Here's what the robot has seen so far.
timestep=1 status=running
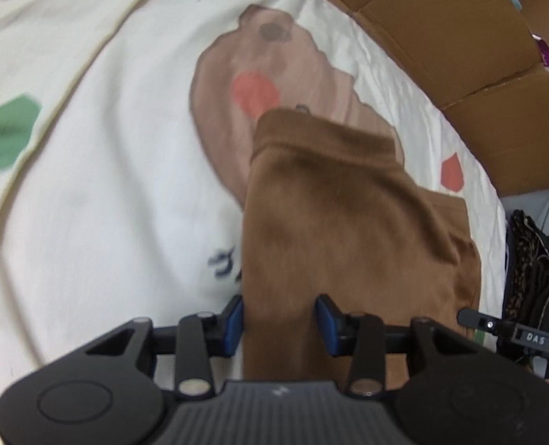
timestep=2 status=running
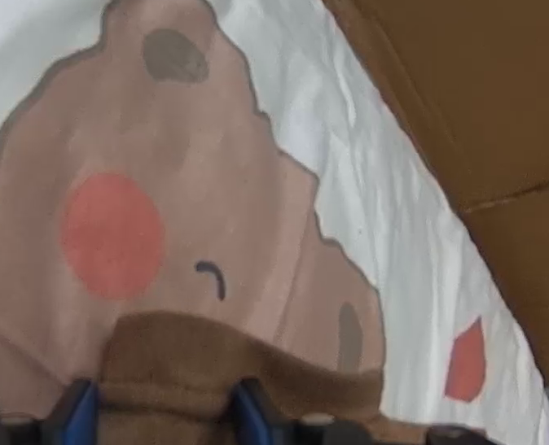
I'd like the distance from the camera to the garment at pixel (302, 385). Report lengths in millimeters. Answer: 165 mm.
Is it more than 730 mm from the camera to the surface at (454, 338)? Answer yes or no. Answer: No.
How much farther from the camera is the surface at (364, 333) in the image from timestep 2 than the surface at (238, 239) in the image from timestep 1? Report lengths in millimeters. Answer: 115 mm.
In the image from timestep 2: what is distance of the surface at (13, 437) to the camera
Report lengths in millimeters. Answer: 86 mm.
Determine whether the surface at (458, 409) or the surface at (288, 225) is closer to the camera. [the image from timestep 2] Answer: The surface at (288, 225).
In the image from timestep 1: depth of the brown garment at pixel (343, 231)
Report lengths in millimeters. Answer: 172 mm.
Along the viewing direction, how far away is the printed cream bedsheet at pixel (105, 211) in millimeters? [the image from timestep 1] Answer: 119 mm.
